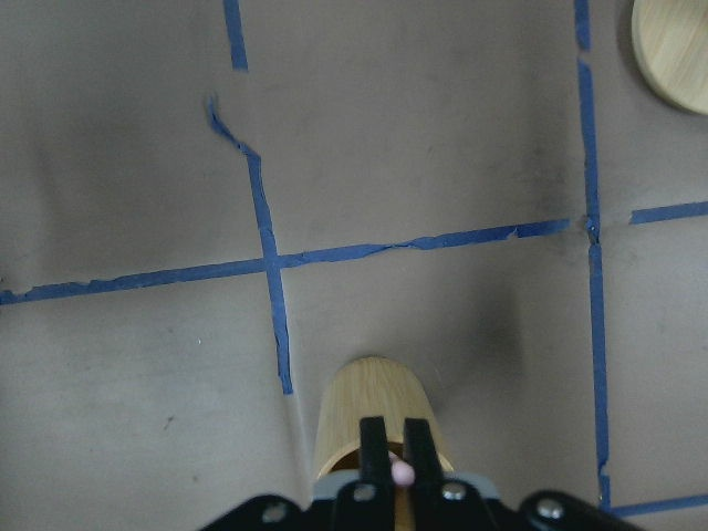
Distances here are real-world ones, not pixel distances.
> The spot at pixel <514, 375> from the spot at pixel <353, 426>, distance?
approximately 0.165m
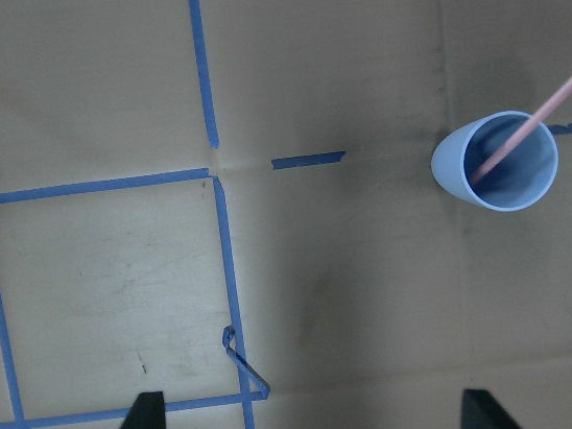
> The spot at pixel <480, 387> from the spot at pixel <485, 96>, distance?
approximately 0.302m
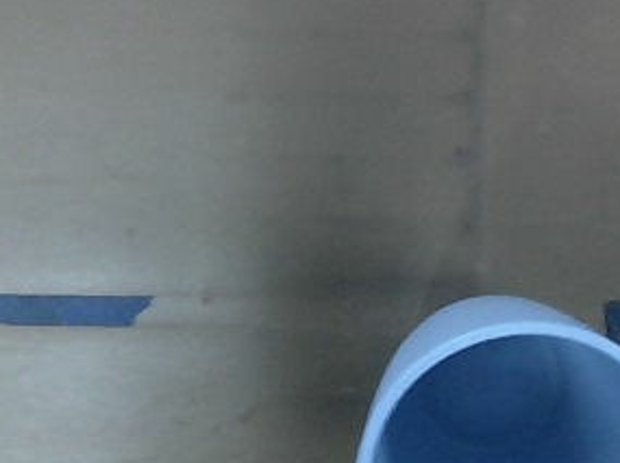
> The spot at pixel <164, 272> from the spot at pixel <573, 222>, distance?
approximately 0.133m
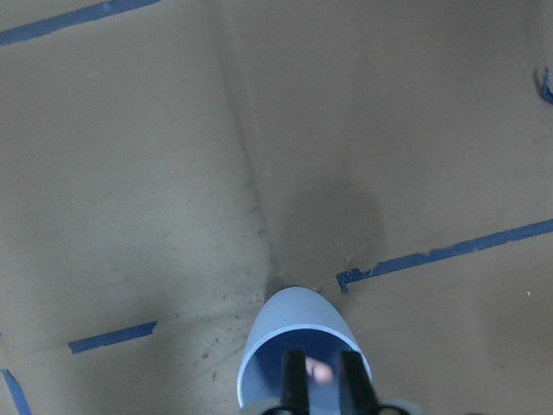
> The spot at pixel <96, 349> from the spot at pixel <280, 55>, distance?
approximately 0.271m
